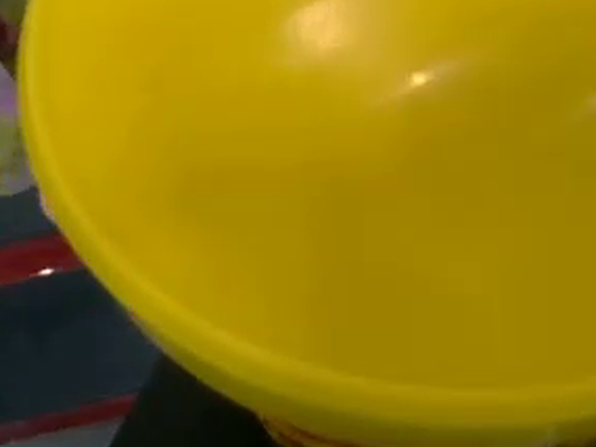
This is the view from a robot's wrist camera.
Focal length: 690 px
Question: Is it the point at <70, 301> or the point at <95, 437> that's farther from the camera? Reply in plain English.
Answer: The point at <95, 437>, it's more distant.

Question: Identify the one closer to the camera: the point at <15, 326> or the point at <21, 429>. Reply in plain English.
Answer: The point at <15, 326> is in front.

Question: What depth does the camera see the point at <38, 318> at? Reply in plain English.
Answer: It's about 85.3 centimetres away.

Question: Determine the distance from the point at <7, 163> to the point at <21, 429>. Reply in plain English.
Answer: About 56.1 centimetres apart.

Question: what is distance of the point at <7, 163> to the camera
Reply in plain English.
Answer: Close to 66.7 centimetres.

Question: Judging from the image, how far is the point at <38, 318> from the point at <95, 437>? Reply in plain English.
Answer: Looks like 30.6 centimetres.

